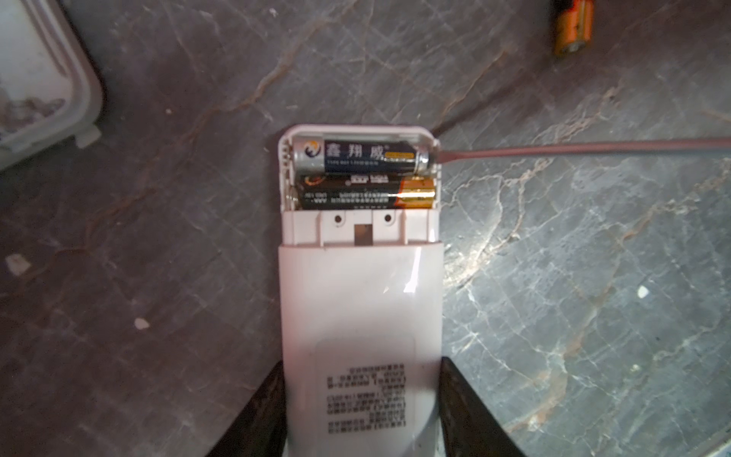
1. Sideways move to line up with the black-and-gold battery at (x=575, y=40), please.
Maybe 7.3 cm to the right.
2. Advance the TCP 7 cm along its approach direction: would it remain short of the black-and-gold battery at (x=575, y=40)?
no
